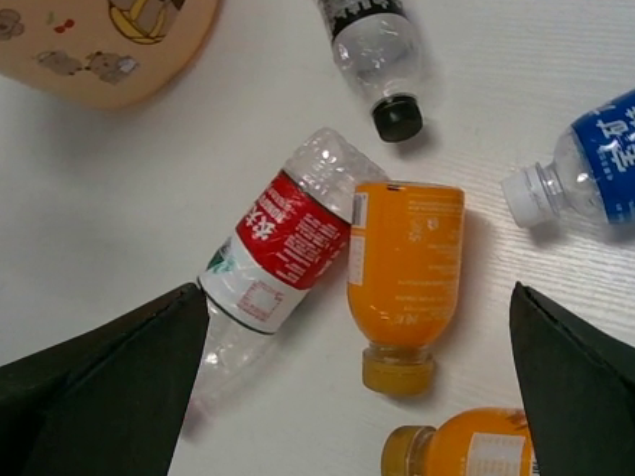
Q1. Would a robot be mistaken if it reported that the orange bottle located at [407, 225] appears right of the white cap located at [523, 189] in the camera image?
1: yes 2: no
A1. 1: yes

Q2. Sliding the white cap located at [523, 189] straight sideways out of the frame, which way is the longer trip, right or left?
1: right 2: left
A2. 2: left

